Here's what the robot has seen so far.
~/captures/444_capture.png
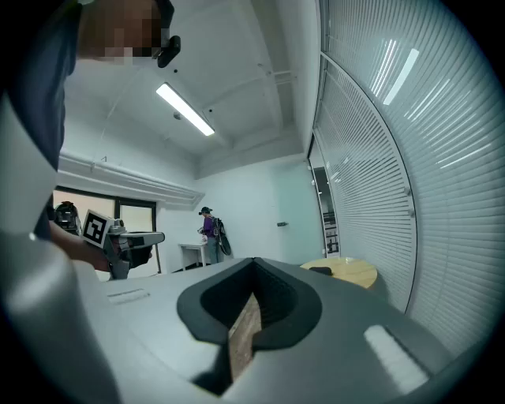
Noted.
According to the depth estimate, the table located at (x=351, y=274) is 62 centimetres from the camera.
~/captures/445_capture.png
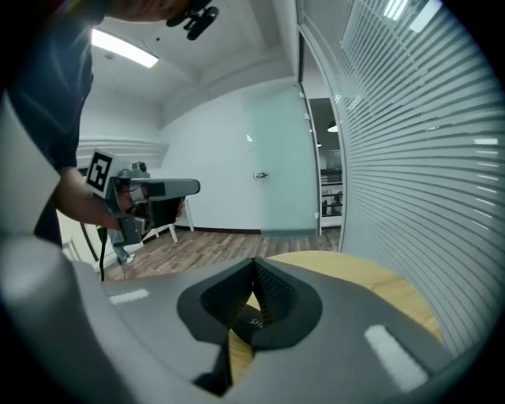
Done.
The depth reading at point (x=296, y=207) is 173 centimetres.
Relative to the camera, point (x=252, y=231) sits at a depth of 207 centimetres.
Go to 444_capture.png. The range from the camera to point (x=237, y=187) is 290 centimetres.
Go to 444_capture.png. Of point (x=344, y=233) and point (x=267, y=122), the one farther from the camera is point (x=267, y=122).
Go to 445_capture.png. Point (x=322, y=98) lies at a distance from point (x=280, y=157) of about 121 centimetres.
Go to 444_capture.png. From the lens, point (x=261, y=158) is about 283 centimetres away.
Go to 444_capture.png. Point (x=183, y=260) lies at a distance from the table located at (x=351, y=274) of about 336 centimetres.
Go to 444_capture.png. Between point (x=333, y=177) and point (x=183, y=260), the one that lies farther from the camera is point (x=183, y=260).
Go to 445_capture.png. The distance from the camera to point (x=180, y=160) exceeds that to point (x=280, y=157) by 58 centimetres.
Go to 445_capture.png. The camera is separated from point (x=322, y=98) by 135 centimetres.
